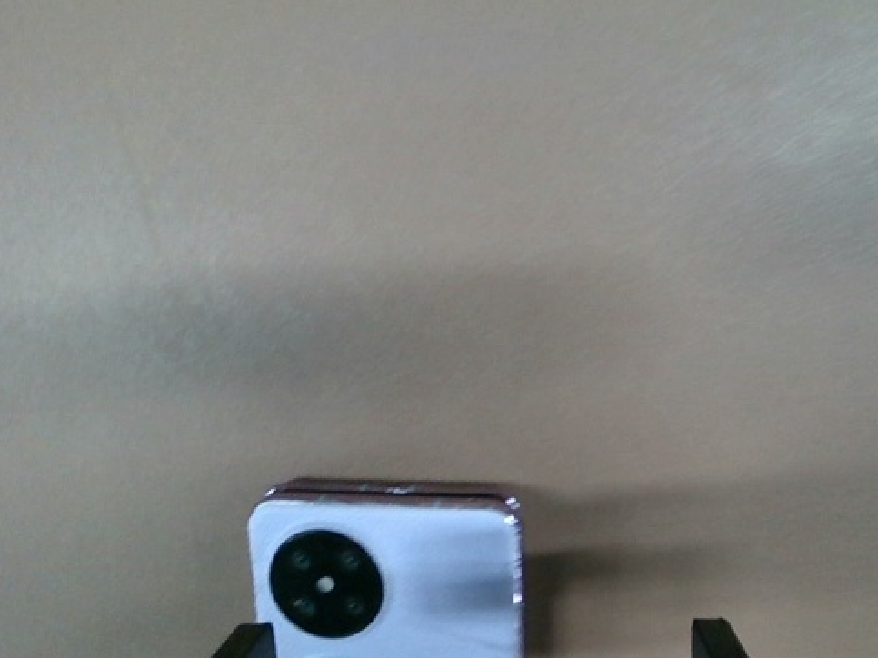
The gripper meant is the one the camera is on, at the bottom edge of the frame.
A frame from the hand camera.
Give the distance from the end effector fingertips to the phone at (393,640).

4.0cm

